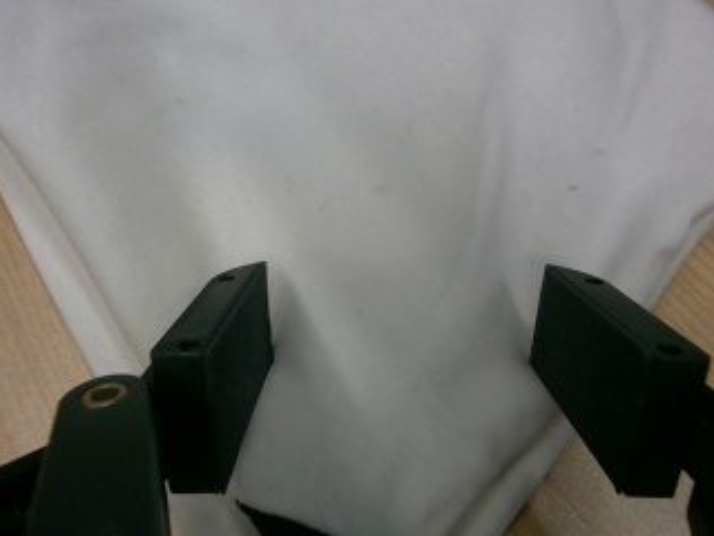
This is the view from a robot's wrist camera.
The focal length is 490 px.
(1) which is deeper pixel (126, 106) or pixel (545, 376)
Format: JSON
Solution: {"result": "pixel (126, 106)"}
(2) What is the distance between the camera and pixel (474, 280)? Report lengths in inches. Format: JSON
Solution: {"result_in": 4.6}
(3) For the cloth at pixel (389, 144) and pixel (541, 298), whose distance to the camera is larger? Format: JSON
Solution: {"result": "cloth at pixel (389, 144)"}
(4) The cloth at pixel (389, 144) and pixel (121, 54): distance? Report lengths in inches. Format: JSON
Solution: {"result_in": 3.7}
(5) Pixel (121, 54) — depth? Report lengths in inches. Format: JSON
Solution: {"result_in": 6.3}
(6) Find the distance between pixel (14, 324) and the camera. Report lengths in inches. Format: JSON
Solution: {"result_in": 4.4}
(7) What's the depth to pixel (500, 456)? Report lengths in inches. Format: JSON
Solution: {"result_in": 3.6}
